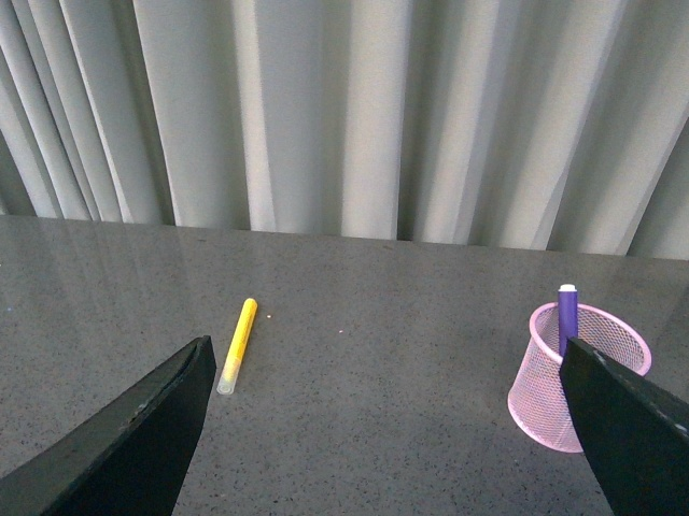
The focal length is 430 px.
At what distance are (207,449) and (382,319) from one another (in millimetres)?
238

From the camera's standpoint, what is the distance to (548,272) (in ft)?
2.02

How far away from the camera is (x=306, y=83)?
0.56 metres

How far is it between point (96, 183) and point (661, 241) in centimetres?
88.3

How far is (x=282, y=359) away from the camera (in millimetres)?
443

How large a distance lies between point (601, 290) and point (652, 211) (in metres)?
0.19

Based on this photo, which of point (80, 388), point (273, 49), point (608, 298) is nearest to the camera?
point (80, 388)

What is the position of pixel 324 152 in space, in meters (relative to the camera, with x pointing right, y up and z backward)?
(-0.030, 0.165, -0.634)

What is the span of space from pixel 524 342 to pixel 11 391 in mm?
520

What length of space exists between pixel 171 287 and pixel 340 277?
21.7 cm

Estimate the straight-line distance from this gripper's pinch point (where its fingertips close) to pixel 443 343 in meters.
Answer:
0.39

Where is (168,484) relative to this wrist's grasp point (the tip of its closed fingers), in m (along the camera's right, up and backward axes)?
(-0.042, -0.020, 0.021)

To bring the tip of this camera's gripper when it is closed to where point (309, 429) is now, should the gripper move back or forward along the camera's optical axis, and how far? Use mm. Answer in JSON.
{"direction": "forward", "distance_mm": 270}

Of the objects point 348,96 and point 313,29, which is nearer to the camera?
point 313,29

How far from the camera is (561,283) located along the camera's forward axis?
0.59 m

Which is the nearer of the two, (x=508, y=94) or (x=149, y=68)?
(x=149, y=68)

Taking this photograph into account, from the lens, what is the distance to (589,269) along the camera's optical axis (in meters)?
0.63

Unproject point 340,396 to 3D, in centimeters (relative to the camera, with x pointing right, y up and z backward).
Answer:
(-0.4, -12.5, -40.5)

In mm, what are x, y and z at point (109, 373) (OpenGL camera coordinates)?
(-231, -107, -418)

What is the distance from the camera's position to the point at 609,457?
84 millimetres

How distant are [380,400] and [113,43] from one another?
1.808 feet

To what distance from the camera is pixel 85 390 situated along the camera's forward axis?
1.304 ft

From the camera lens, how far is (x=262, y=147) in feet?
1.97

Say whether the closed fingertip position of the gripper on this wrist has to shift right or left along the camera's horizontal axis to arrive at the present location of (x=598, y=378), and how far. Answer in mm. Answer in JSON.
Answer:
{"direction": "right", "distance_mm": 42}

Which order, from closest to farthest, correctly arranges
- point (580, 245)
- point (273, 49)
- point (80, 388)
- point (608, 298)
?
point (80, 388) → point (273, 49) → point (608, 298) → point (580, 245)

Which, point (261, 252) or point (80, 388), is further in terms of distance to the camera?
point (261, 252)

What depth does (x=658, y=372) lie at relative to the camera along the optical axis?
0.45 meters
